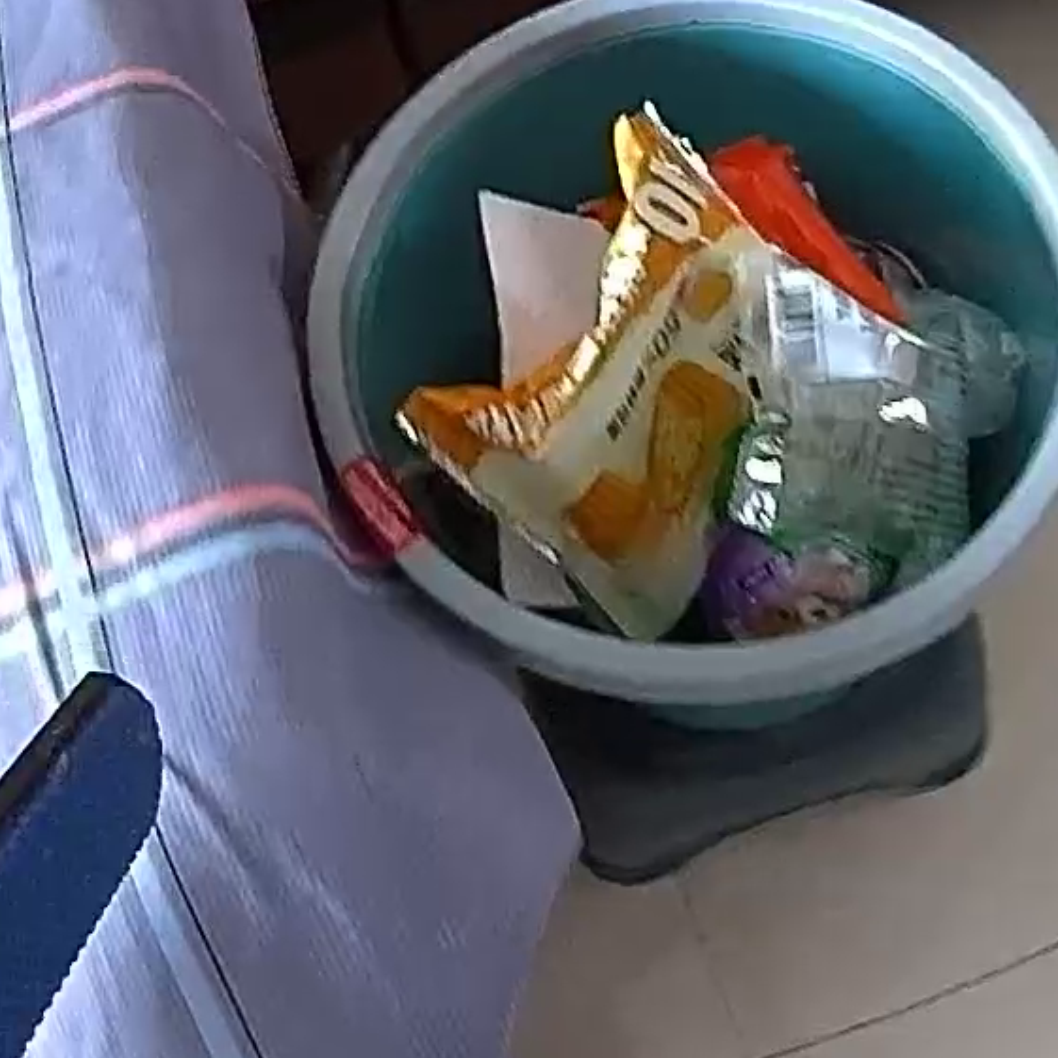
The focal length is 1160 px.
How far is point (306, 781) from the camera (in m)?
0.223
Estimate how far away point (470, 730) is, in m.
0.256
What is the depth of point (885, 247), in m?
0.441
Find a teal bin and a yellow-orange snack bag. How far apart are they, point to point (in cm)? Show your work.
Teal bin: at (917, 148), depth ≈ 38.7 cm
Yellow-orange snack bag: at (604, 446), depth ≈ 30.5 cm
Gap across the image ≈ 14.2 cm
Depth gap = 38.7 − 30.5 = 8.2 cm
Distance = √(gap across the image² + depth gap²) = √(14.2² + 8.2²) = 16.4 cm
